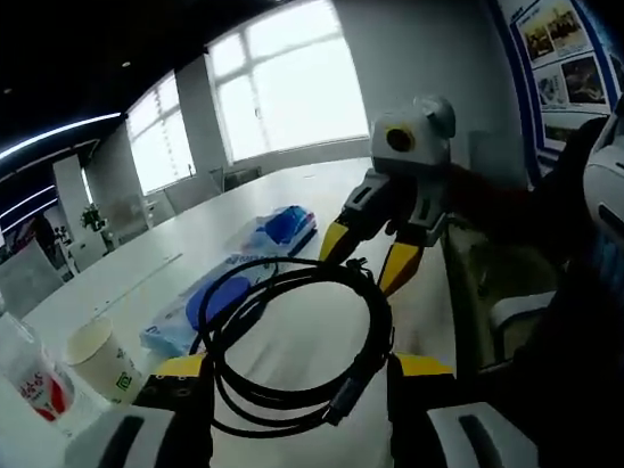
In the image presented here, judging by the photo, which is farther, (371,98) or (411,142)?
(371,98)

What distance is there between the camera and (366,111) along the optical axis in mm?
2006

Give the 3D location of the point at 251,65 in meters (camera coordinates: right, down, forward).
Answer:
(-0.704, -1.999, 2.267)

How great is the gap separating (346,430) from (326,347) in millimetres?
90

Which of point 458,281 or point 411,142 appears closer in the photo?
point 411,142

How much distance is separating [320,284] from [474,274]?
1.433 metres

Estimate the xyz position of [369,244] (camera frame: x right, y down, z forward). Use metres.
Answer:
(0.095, 0.017, 0.393)

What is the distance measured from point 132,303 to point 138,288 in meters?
0.064

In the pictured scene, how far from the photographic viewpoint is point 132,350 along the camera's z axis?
0.231 meters

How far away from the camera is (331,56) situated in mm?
1922

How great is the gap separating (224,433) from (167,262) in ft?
1.580

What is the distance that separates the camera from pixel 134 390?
0.147 metres

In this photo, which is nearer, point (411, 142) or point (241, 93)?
point (411, 142)

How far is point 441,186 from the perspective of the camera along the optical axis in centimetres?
20.9

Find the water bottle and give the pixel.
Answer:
[27, 379]

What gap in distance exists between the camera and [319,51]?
1.942m

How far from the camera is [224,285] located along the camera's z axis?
32.3 cm

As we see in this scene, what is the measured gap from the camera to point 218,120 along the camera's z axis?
2662 mm

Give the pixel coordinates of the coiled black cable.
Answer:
(295,349)

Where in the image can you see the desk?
[288,200]
